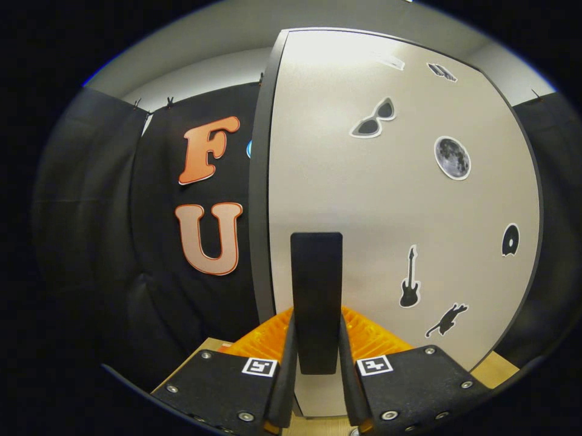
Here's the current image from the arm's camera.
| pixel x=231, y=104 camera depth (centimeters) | 71.1 |
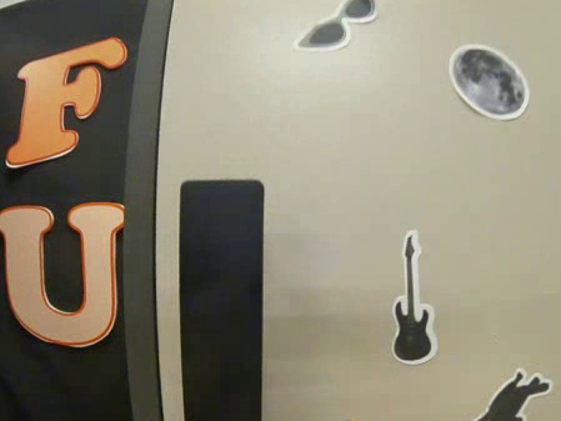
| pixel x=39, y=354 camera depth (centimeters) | 66.8 |
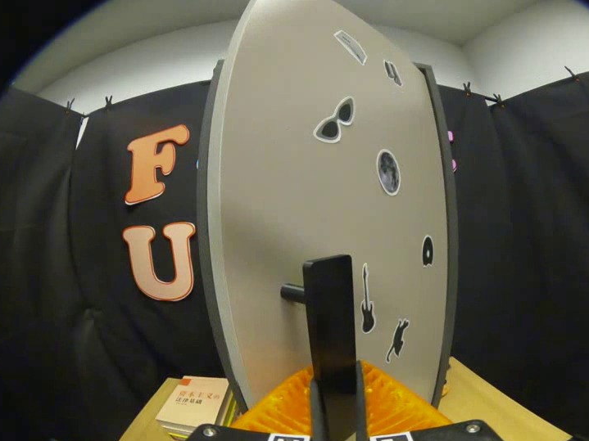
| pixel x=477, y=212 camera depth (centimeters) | 85.4 |
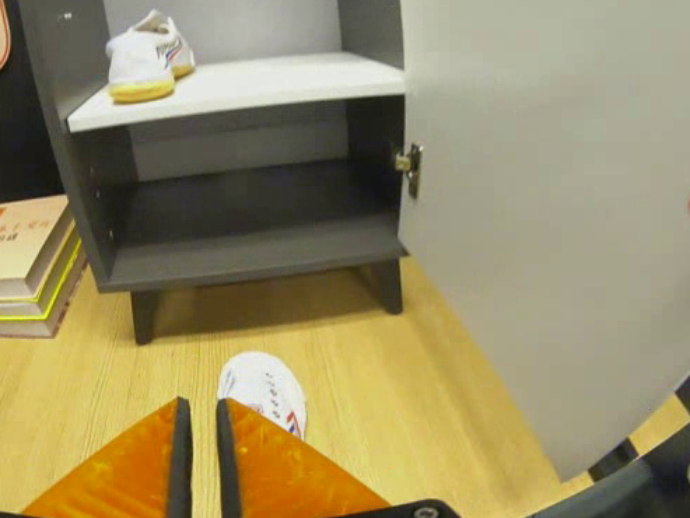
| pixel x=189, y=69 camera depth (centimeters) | 45.5 |
